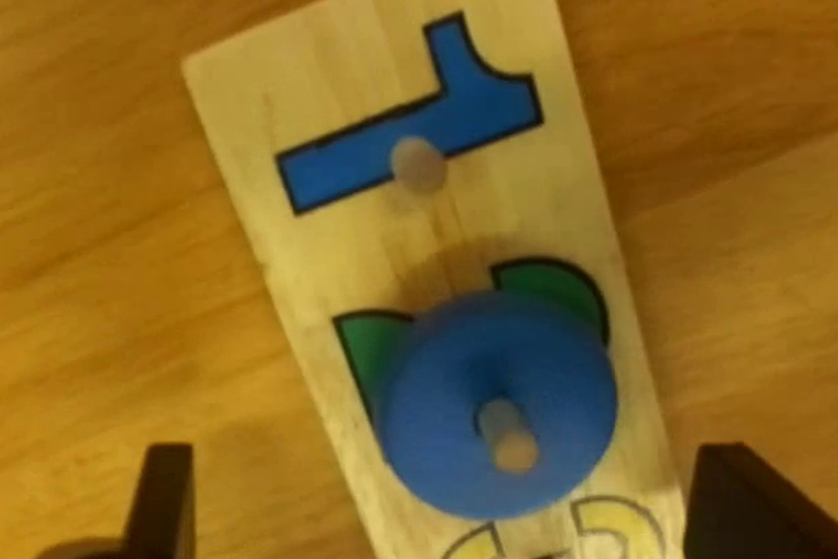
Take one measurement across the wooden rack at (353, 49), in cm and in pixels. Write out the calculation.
Actual span ≈ 5.8 cm
Opposite edges: (311, 398), (635, 310)
Apparent span = √((635 − 311)² + (398 − 310)²) = 336 px
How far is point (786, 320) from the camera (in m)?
0.173
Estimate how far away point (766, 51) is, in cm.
15.6
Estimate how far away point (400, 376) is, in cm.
16.2
